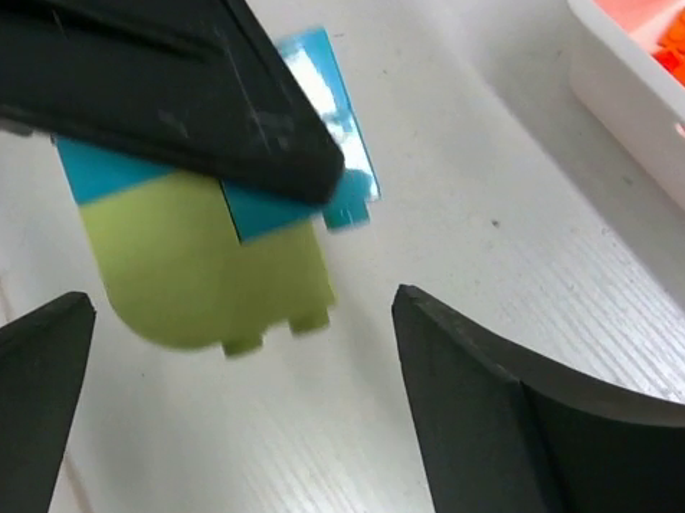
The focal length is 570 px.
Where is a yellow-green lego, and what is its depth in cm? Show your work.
Position in the image: (190, 288)
Opposite edges: (108, 296), (312, 229)
Size in the image = √((312 − 108)² + (296 − 229)²) = 215 px
Physical size ≈ 4.6 cm
Distance = focal length × physical size ÷ size in the image = 570 × 4.6 ÷ 215 = 12.2 cm
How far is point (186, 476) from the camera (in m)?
0.243
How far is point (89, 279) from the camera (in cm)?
27.9
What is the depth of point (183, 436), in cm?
24.7
